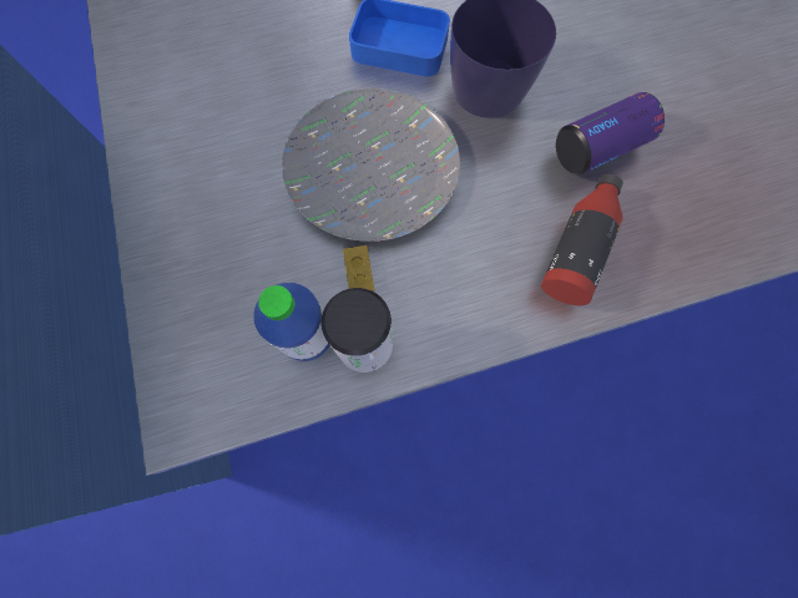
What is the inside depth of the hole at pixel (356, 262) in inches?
Around 0.2 inches.
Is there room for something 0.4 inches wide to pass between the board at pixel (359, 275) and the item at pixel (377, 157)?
No.
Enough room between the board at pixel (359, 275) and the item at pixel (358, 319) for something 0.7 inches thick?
Yes.
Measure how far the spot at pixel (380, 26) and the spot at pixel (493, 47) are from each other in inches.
Around 6.9 inches.
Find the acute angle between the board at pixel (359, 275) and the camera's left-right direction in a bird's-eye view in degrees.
Around 80 degrees.
